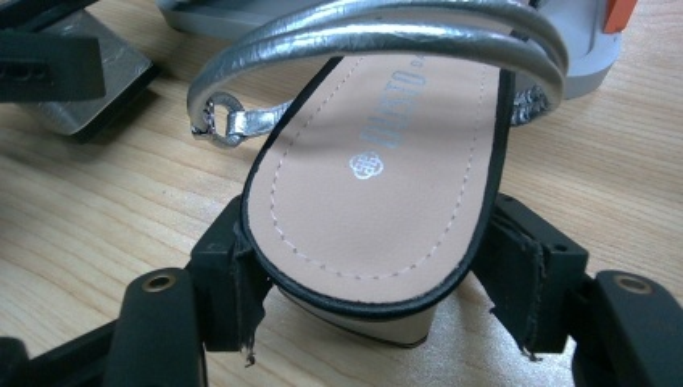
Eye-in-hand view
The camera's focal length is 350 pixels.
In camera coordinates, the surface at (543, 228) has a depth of 69 mm.
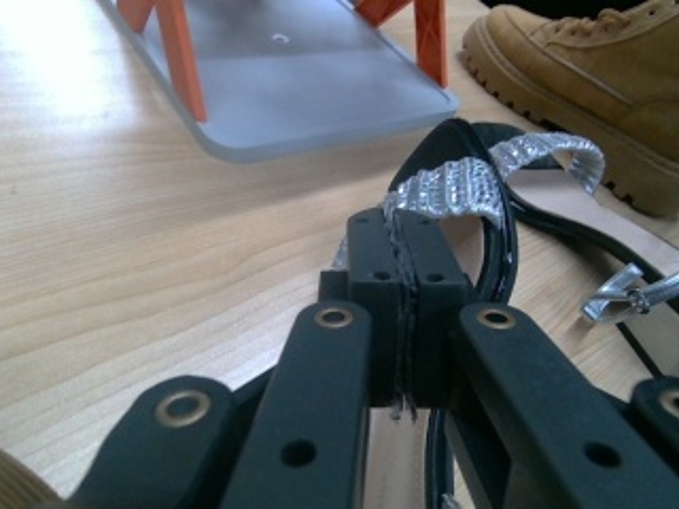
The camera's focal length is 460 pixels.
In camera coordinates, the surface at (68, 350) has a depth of 196 mm.
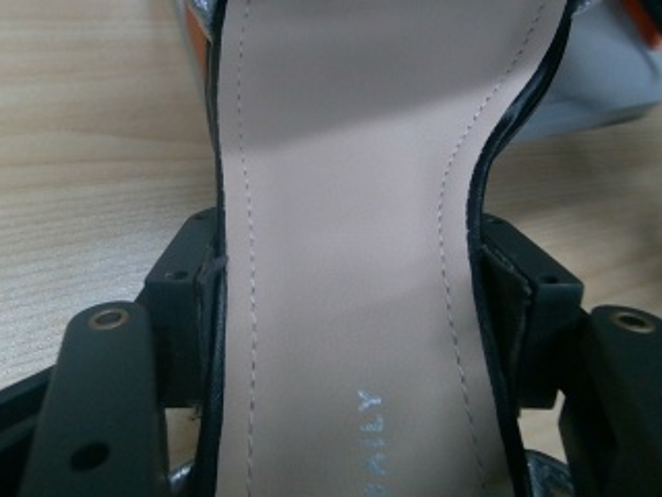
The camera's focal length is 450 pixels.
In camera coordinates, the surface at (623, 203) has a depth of 218 mm.
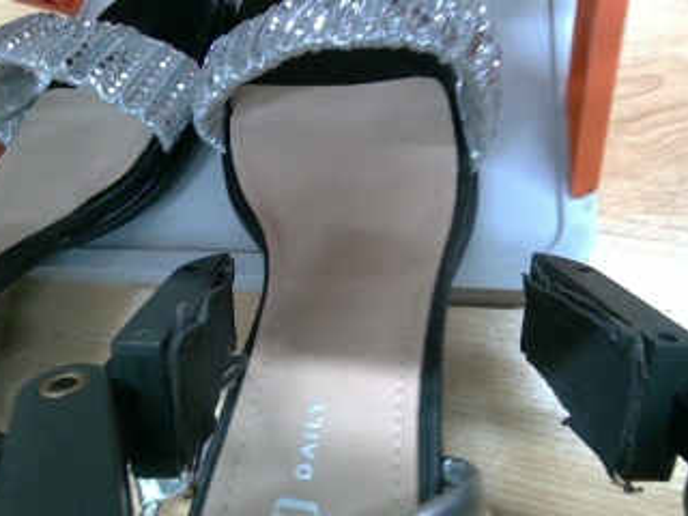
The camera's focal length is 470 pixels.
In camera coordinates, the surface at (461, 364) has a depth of 141 mm.
